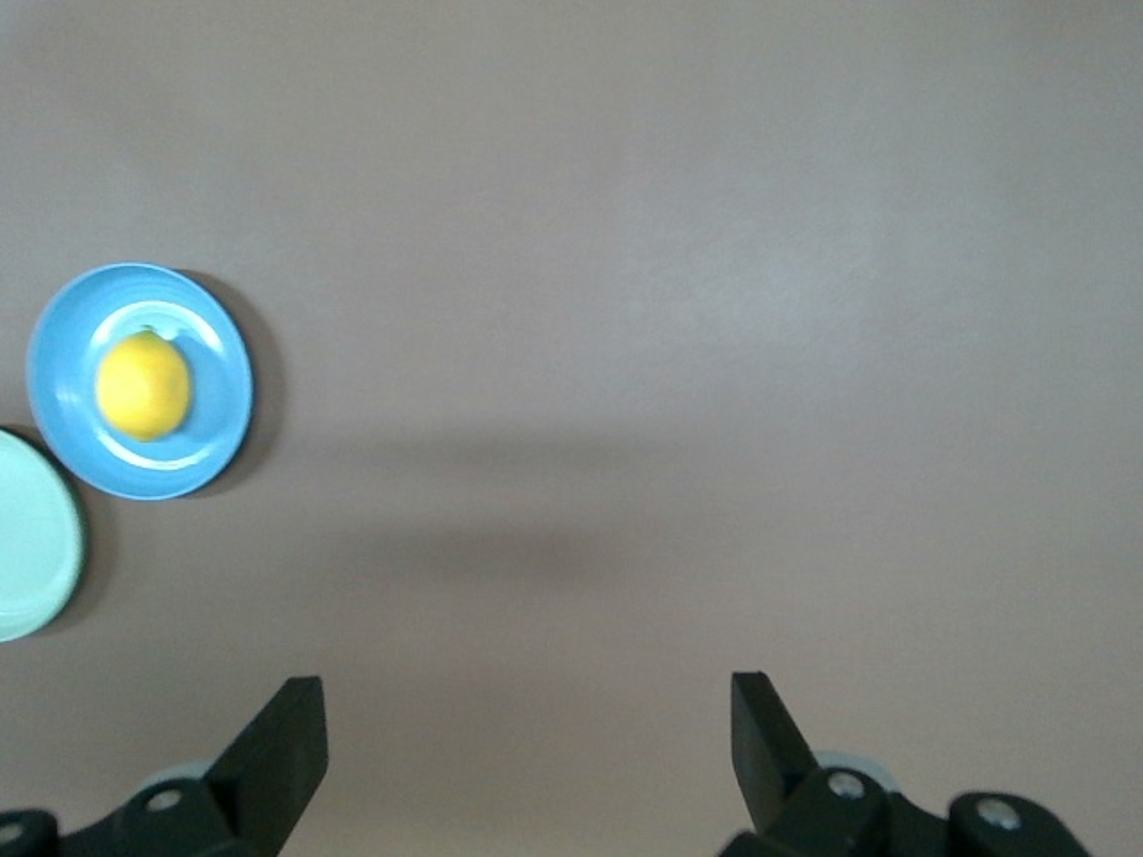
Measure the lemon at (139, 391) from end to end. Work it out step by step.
Real size ≈ 7.6 cm
Edge pixels: (108, 423), (179, 352)
Apparent size = sqrt((179 - 108)^2 + (423 - 352)^2) = 100 px
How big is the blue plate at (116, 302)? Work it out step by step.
Real size ≈ 19.6 cm
Edge pixels: (114, 264), (165, 496)
Apparent size = sqrt((165 - 114)^2 + (496 - 264)^2) = 238 px
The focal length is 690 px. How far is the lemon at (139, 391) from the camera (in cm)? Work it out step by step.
Distance = focal length * real size / apparent size = 690 * 7.6 / 100 = 52.4 cm
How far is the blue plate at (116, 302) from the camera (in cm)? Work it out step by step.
Distance = focal length * real size / apparent size = 690 * 19.6 / 238 = 56.8 cm
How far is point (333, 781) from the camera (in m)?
0.621
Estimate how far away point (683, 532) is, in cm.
55.8
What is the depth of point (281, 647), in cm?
61.1
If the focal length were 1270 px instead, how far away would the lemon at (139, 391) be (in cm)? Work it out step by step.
Distance = focal length * real size / apparent size = 1270 * 7.6 / 100 = 96.5 cm
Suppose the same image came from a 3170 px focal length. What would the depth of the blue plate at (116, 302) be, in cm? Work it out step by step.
Distance = focal length * real size / apparent size = 3170 * 19.6 / 238 = 261.1 cm
